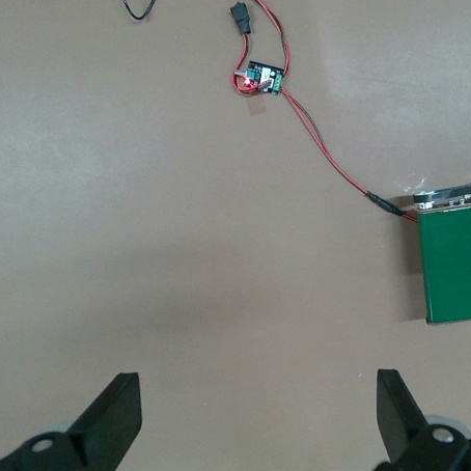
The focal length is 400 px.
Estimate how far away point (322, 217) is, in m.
0.587
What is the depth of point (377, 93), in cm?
55.6
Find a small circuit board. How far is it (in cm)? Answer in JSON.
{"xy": [264, 74], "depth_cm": 54.4}
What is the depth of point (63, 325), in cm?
62.3
